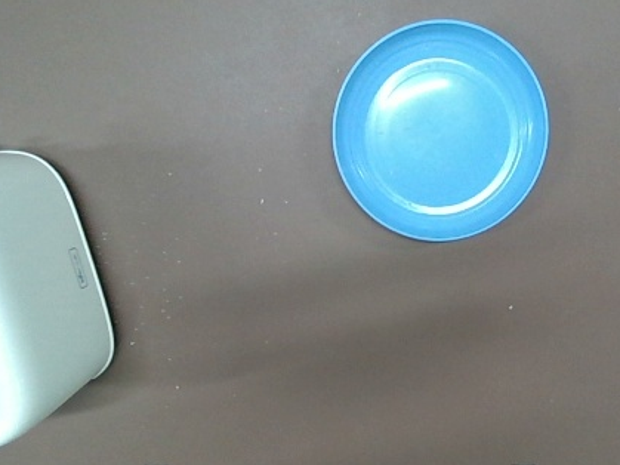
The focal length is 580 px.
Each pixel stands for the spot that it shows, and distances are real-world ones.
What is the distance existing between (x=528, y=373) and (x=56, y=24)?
1.848ft

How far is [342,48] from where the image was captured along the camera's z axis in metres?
0.535

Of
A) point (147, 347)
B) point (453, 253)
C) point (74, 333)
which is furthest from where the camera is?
point (147, 347)

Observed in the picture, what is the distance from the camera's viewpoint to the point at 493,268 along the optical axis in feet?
1.822

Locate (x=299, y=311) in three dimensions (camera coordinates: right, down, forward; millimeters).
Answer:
(-9, 80, 579)

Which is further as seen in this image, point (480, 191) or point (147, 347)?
point (147, 347)

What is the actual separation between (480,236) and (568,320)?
130 millimetres

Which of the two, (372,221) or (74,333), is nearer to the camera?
(74,333)

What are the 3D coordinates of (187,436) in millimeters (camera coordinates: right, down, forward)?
(-128, 214, 611)

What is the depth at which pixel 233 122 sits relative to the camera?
1.819 ft

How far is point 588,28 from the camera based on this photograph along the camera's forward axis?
513 millimetres

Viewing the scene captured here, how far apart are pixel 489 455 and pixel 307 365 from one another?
0.220 m

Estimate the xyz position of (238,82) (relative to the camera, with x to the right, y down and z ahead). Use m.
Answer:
(-0.064, -0.138, 0.548)

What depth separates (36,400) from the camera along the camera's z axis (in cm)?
45.5

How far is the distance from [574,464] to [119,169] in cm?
56.0

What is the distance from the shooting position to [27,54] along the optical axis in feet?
1.838

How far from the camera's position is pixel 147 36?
0.549 m

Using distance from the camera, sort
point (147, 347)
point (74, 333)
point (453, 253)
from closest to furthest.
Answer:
point (74, 333), point (453, 253), point (147, 347)

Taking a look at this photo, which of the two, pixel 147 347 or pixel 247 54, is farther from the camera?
pixel 147 347

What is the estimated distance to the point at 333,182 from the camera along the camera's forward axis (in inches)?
21.86

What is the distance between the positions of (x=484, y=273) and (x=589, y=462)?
9.73 inches

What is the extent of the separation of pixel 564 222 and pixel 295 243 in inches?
10.49

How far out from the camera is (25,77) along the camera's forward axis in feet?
1.850
